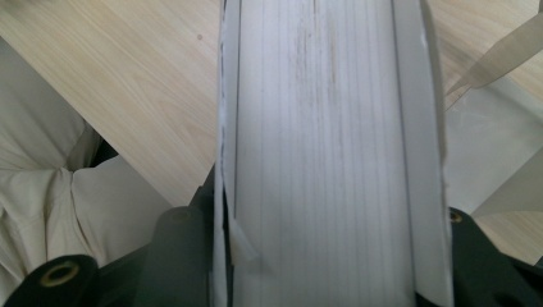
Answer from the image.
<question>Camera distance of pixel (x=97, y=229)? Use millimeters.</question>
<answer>Approximately 348 millimeters.</answer>
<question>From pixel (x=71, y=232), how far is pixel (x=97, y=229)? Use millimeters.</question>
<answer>Approximately 34 millimeters.</answer>
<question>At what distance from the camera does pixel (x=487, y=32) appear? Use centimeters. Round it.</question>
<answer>Approximately 28 centimeters.</answer>
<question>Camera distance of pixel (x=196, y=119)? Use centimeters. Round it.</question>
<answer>Approximately 29 centimeters.</answer>
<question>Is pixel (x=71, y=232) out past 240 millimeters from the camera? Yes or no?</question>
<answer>Yes.</answer>
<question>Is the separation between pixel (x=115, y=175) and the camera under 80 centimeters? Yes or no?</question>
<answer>Yes.</answer>
